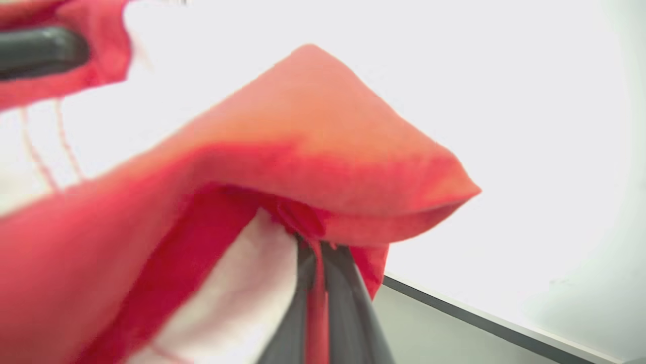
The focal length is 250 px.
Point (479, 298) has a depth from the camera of 62.2 cm.
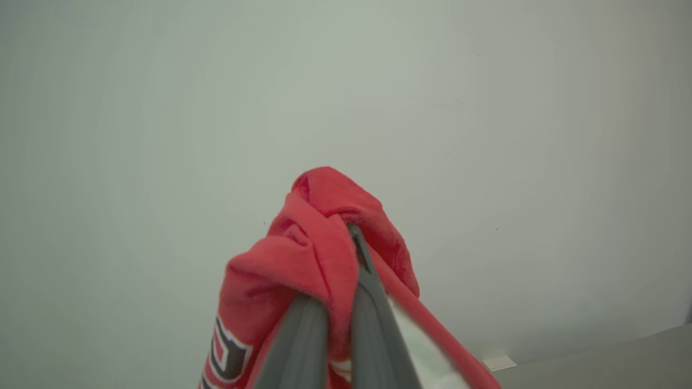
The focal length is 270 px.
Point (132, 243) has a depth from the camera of 53.6 cm.
